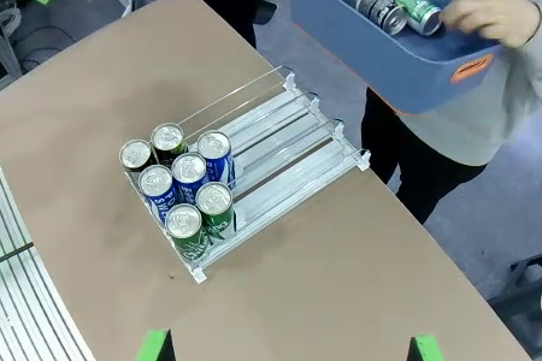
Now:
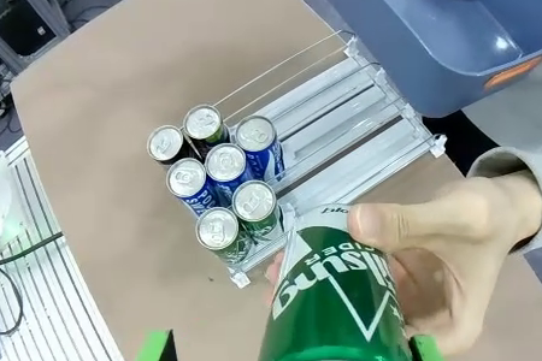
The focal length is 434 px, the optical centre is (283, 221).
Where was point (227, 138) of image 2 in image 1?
[187, 152]
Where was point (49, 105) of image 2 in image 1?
[20, 127]
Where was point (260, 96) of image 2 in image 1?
[214, 120]
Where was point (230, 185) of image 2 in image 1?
[193, 187]
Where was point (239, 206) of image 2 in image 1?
[201, 202]
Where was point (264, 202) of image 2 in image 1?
[223, 199]
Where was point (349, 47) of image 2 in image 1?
[288, 81]
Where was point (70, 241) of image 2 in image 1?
[40, 247]
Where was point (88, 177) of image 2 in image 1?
[57, 191]
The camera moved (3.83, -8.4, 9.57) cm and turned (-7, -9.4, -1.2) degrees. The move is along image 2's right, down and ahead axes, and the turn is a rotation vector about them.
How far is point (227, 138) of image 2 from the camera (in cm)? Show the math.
In image 1: (187, 152)
Lens distortion: small
Without the rotation = (187, 152) rotated by (7, 9.4, 1.2) degrees = (260, 97)
Parallax in y = 97 - 138 = -41 px
Pixels from centre = 97 - 221 = -124 px
Depth = (focal length * move down - pixels from centre * move ahead) / parallax = (434 * (-8.4) - (-124) * 9.57) / (-41) = (-3645.6 - (-1186.68)) / (-41) = -2458.92 / (-41) = 60.0 cm
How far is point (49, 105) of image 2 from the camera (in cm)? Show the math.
In image 1: (20, 127)
Lens distortion: too large to triangulate
Depth ≈ 75.8 cm
